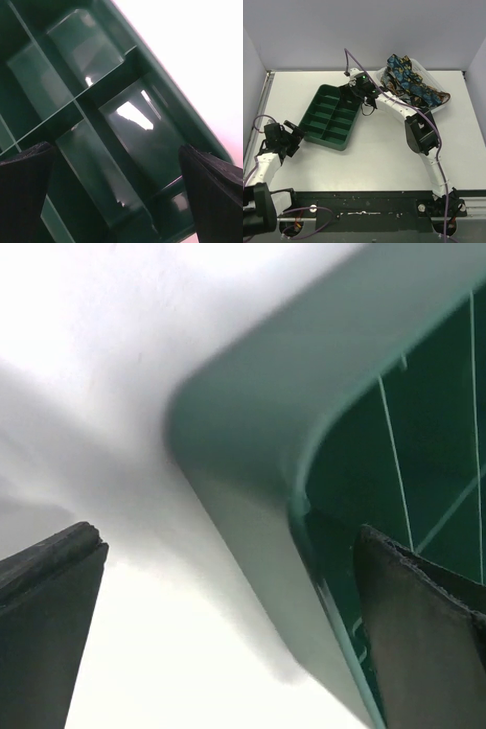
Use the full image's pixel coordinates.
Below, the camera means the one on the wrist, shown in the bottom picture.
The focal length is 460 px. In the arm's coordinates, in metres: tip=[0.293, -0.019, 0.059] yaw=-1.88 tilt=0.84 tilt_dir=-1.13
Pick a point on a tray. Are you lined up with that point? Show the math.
Tray: at (334, 374)
Going straight down, the gripper lands at: (150, 488)
Error right in the picture ~ 0.025 m
Error up in the picture ~ 0.052 m
Picture right, in the arm's axes = (cos(yaw), sin(yaw)) = (cos(-1.88), sin(-1.88)) = (-0.304, -0.953)
Picture up, in the arm's axes = (-sin(yaw), cos(yaw)) = (0.953, -0.304)
Move = error right * picture right + error up * picture up = 0.025 * (-0.304, -0.953) + 0.052 * (0.953, -0.304) = (0.042, -0.040) m
Goal = tip + move = (0.293, -0.019) + (0.042, -0.040) = (0.335, -0.059) m
Length of the move = sqrt(0.042**2 + (-0.040)**2) = 0.058 m
Lined up (within 0.02 m)? 0.058 >= 0.02, so no
